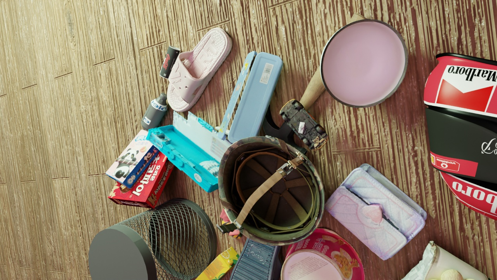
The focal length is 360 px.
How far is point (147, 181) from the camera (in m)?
0.92
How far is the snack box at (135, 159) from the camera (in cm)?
94.0
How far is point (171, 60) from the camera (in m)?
0.90
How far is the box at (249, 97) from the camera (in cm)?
77.5
